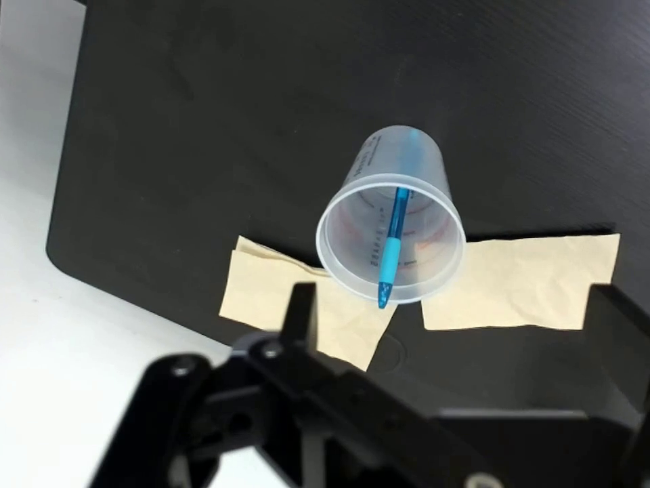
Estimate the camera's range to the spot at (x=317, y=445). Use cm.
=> The z-distance from the camera to the spot at (x=317, y=445) is 9.6 centimetres.
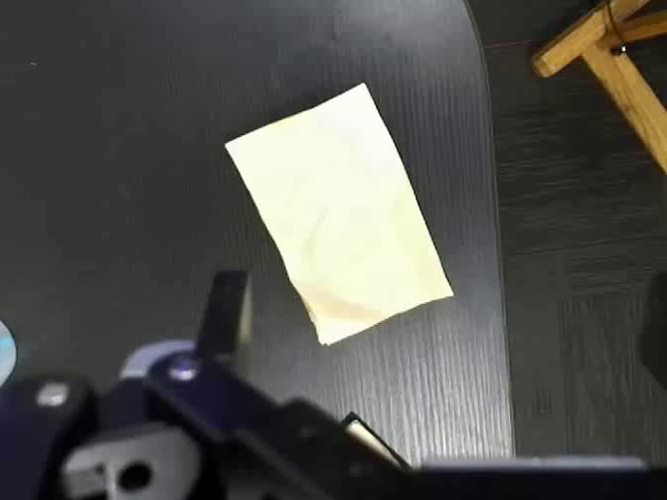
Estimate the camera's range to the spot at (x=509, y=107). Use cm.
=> The z-distance from the camera to the spot at (x=509, y=107) is 142.7 centimetres.
